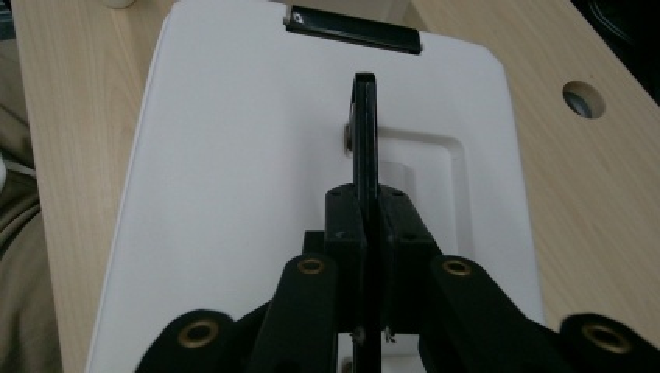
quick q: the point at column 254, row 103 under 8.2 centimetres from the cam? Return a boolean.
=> false
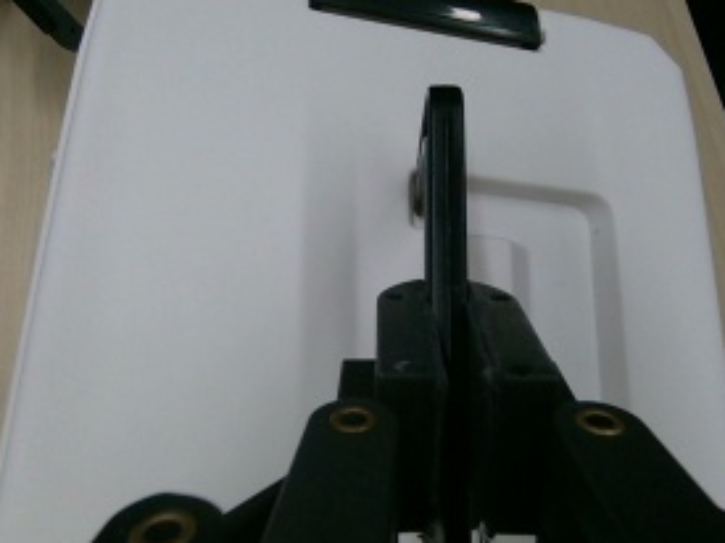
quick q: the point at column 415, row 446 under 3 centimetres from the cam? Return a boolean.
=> false
